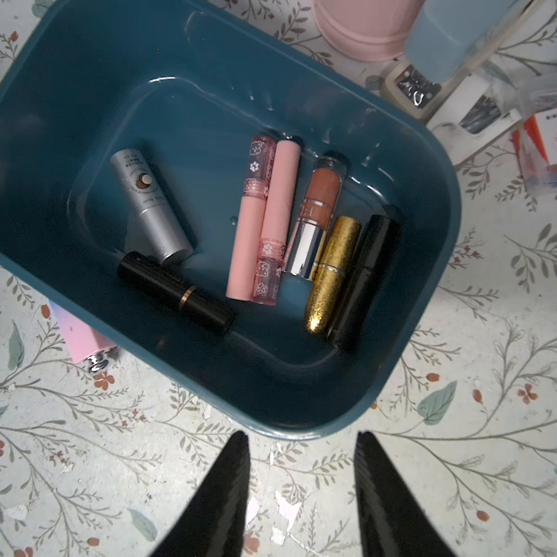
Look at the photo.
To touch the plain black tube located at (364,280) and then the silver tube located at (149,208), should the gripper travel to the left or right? Left.
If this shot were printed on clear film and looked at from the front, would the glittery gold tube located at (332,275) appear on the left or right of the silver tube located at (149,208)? Right.
